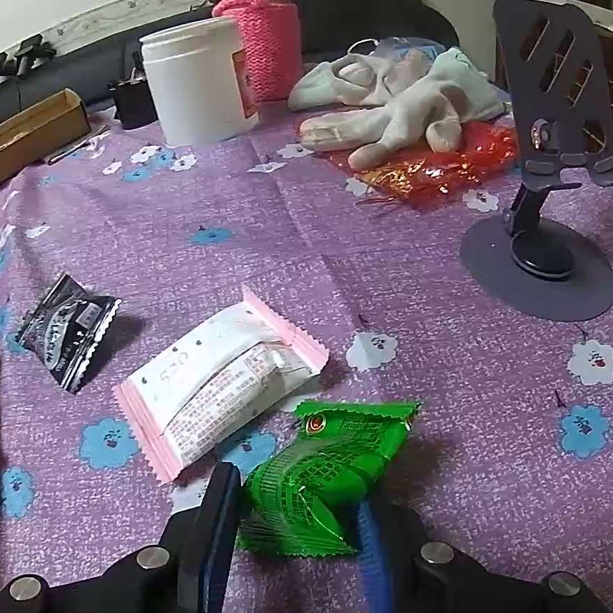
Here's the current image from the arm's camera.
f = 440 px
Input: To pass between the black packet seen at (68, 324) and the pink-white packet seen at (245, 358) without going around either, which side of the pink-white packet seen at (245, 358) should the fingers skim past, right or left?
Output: Left.
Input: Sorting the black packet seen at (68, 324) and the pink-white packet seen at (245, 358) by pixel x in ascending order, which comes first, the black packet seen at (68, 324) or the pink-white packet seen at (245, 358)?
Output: The black packet.
